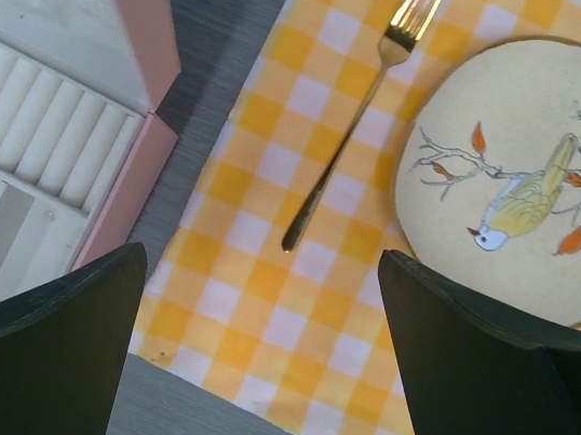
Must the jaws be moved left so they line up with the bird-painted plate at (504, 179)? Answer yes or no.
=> No.
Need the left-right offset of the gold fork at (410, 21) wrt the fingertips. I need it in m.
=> Probably 0.104 m to the right.
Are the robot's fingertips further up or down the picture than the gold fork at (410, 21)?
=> In the picture, the robot's fingertips appear further down.
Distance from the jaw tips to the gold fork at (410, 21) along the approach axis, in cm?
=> About 21.3 cm.
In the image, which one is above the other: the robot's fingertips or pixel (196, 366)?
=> In the image, the robot's fingertips are above pixel (196, 366).
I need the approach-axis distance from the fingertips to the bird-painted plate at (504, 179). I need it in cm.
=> Approximately 12.5 cm.
